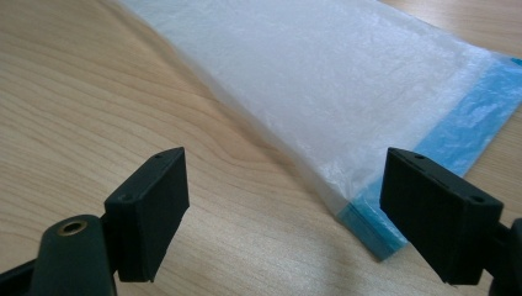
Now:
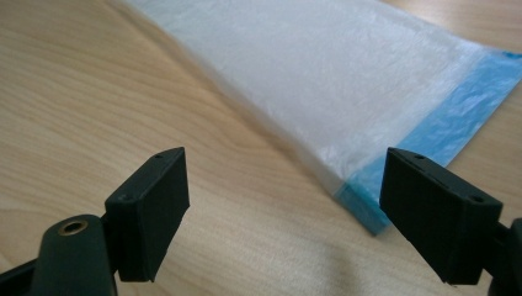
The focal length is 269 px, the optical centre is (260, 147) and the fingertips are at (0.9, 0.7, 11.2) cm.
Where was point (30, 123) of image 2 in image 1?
[10, 132]
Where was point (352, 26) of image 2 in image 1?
[355, 29]
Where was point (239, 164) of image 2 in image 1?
[235, 179]
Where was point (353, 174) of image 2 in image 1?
[359, 194]
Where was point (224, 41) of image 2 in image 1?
[220, 44]
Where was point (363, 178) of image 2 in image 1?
[369, 198]
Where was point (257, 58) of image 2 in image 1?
[255, 63]
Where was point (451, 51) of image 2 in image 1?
[458, 57]
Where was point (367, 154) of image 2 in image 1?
[372, 170]
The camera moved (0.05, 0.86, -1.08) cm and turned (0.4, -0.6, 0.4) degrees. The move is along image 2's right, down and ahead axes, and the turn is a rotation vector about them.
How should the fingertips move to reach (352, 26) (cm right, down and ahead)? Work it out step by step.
Match in image 1: (355, 29)
Lens distortion: small
Without the rotation = (355, 29) rotated by (-0.4, 0.6, -0.4) degrees = (357, 30)
Disparity in x = 357 - 352 = 5 px, too small to triangulate
Depth by eye ~ 26.0 cm
Right of the camera ~ 9.0 cm
Down from the camera ~ -11.8 cm
Offset = (right, down, depth) - fingertips = (9.0, -11.8, 26.0) - (0.9, 0.7, 11.2) = (8.1, -12.5, 14.8) cm
If I closed now, would that point be between the fingertips? no
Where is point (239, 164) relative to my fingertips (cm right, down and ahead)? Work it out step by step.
Match in image 1: (235, 179)
Lens distortion: small
Without the rotation = (235, 179) rotated by (-0.4, 0.6, -0.4) degrees = (238, 181)
Disparity in y = 181 - 164 = 17 px
Pixels from centre = 181 - 147 = 34 px
Depth = (focal length * move down - pixels from centre * move ahead) / disparity = (269 * 0.86 - 34 * (-1.08)) / 17 = (231.34 - (-36.72)) / 17 = 268.06 / 17 = 15.8 cm
Right of the camera = (x - centre x) * depth / focal length = (239 - 260) * 15.8 / 269 = -1.2 cm
Down from the camera = (y - centre y) * depth / focal length = (164 - 147) * 15.8 / 269 = 1.0 cm
Offset = (right, down, depth) - fingertips = (-1.2, 1.0, 15.8) - (0.9, 0.7, 11.2) = (-2.1, 0.3, 4.6) cm
If I closed now, would that point be between the fingertips? no
